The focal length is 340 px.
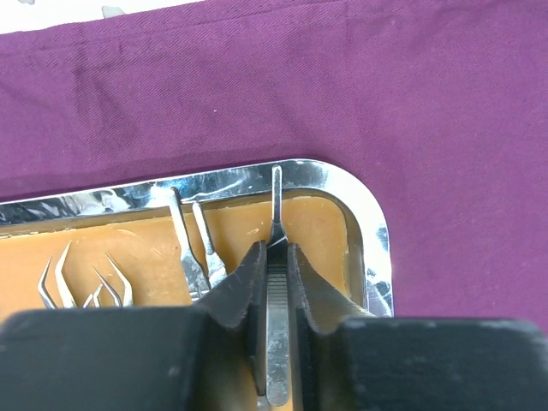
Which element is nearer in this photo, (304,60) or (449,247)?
(304,60)

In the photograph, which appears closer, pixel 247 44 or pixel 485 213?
pixel 247 44

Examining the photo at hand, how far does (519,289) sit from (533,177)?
56 millimetres

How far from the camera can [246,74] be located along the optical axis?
0.14 metres

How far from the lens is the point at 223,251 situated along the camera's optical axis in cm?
15.1

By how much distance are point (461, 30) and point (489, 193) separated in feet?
0.23

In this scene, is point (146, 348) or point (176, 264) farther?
point (176, 264)

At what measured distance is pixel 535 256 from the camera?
0.522ft

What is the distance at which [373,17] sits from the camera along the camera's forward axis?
0.427 ft

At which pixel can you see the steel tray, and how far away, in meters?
(370, 224), 0.141 meters

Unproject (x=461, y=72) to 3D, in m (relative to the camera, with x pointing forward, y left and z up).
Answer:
(0.137, -0.074, 0.057)

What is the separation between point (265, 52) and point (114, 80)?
0.205 ft

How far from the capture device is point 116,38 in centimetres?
13.1

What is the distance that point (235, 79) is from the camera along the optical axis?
0.14m

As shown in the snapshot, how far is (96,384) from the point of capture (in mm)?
30

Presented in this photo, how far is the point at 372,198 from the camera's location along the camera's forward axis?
0.454 ft

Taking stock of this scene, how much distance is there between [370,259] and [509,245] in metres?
0.07

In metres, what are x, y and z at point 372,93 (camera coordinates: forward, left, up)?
(0.138, -0.038, 0.048)

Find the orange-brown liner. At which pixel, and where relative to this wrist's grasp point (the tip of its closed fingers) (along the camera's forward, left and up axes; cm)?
[318,231], offset (0.1, -1.8, 0.9)
